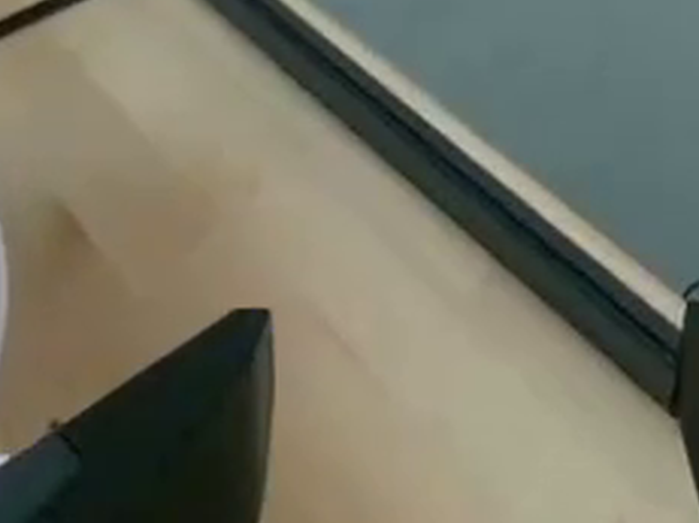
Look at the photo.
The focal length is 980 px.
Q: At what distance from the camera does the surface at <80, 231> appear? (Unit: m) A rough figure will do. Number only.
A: 0.44
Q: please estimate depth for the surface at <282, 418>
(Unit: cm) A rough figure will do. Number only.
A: 37
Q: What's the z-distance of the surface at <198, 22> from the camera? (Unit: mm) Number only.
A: 469
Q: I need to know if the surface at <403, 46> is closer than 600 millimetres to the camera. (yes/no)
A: No.
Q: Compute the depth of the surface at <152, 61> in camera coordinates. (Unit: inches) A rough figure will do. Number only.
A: 18
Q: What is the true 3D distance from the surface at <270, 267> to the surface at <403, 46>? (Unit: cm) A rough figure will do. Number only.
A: 112
